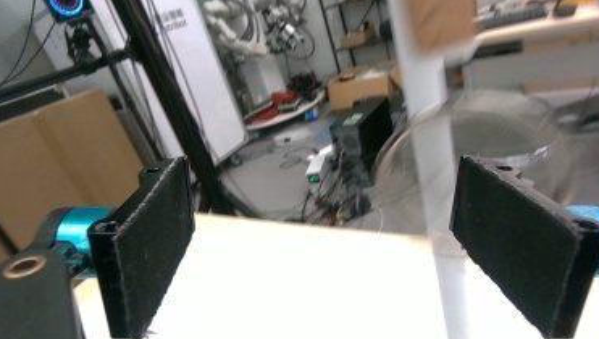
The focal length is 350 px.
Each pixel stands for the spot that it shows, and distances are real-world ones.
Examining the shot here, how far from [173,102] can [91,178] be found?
2.633 feet

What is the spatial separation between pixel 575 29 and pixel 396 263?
48.90 inches

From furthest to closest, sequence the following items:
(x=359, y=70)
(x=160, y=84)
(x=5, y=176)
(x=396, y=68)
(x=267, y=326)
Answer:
(x=359, y=70), (x=396, y=68), (x=5, y=176), (x=160, y=84), (x=267, y=326)

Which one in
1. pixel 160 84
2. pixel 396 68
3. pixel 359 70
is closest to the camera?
pixel 160 84

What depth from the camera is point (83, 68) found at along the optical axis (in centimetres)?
118.1

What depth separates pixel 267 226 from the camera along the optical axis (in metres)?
0.59

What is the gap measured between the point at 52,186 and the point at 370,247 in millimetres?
1780

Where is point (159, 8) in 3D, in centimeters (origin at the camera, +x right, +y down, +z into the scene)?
(-83.9, -96.0, 203.2)

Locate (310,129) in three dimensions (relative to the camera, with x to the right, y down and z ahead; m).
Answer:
(0.085, -0.307, 2.724)

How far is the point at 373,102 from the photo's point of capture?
1818mm

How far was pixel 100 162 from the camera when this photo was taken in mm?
1857

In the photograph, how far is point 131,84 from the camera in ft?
4.66

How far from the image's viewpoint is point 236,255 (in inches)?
21.61

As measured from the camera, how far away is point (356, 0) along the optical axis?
2.96 m

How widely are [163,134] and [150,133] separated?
98 mm

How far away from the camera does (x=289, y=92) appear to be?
2.95 meters

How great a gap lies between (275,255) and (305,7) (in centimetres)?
302.7

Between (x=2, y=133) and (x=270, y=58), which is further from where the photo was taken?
(x=270, y=58)

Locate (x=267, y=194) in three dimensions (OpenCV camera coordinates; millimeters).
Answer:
(-189, 145, 2036)

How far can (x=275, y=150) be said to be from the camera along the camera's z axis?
2.58m

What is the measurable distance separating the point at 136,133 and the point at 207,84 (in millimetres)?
590

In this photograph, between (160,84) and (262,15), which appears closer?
(160,84)

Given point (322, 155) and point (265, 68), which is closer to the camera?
point (322, 155)
